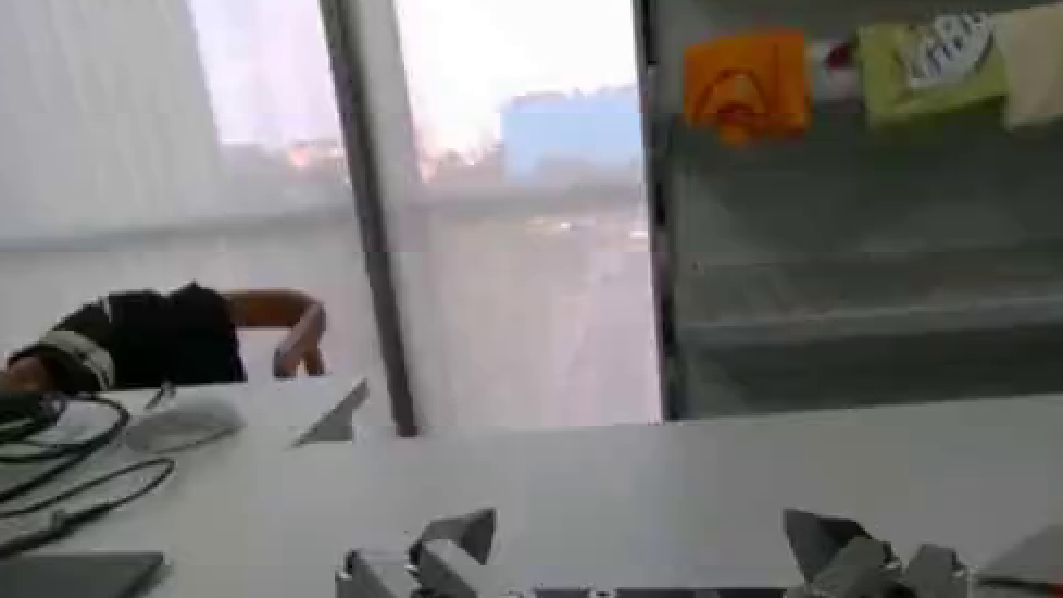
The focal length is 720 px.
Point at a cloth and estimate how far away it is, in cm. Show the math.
Location: (742, 70)
Edges: (684, 94), (807, 84)
Span in pixels = √((807 - 684)² + (94 - 84)²) = 123 px
Real span ≈ 17.7 cm
Distance = focal length × real span / span in pixels = 720 × 17.7 / 123 = 103.6 cm
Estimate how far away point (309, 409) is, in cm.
73.9
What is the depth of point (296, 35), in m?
1.664
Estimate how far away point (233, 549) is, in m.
0.481
